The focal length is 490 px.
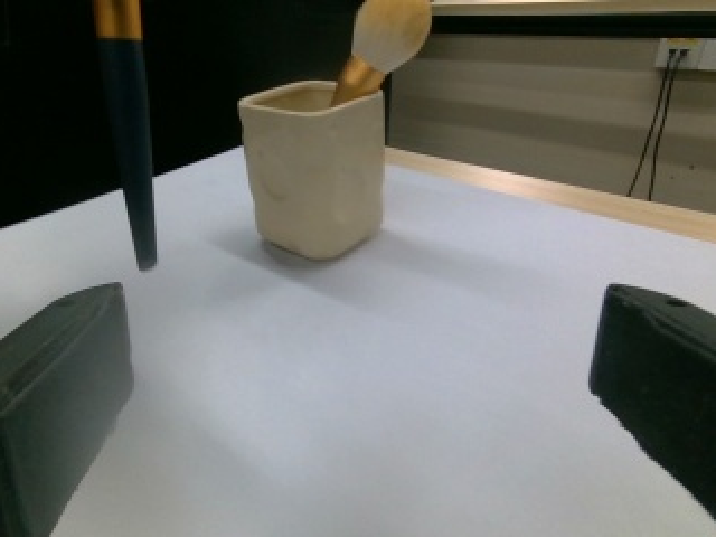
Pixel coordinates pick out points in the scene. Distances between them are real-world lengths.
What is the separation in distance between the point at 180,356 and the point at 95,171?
61.2 centimetres

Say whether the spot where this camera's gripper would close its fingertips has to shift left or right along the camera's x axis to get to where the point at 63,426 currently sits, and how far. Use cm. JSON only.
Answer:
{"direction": "left", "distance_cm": 4.1}

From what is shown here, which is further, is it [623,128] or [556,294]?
[623,128]

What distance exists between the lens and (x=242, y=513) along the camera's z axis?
0.623 feet

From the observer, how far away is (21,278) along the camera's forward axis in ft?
1.137

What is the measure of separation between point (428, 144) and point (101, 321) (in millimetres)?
1706

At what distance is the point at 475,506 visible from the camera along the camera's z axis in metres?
0.193

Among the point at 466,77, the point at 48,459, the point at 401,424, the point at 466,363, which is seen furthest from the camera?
the point at 466,77

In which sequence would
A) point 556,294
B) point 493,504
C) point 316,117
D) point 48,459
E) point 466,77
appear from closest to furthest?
point 48,459, point 493,504, point 316,117, point 556,294, point 466,77

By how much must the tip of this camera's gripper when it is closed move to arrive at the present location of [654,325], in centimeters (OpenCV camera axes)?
(4.8, 0.3, -3.2)

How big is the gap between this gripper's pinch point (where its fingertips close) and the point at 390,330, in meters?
0.177

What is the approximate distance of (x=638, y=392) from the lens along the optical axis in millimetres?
85

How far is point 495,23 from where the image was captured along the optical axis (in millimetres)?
1147

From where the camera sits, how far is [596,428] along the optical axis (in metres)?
0.224

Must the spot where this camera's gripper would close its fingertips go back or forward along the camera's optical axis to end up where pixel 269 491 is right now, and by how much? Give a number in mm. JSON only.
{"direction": "forward", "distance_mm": 86}

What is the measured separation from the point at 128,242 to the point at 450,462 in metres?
0.309

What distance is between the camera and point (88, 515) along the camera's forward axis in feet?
0.621

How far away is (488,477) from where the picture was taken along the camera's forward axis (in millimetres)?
204

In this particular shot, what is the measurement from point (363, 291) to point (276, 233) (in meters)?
0.085

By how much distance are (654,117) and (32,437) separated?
1509 millimetres

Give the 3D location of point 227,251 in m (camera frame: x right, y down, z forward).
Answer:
(-0.102, -0.013, 0.371)

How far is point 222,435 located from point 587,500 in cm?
15.5

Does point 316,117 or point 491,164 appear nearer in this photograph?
point 316,117

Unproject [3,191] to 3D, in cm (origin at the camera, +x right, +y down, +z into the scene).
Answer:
(-50.8, -11.1, 65.2)

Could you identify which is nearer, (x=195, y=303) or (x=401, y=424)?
(x=401, y=424)

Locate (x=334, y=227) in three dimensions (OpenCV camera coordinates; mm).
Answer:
(-17, -29, 337)

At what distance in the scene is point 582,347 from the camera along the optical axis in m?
0.269
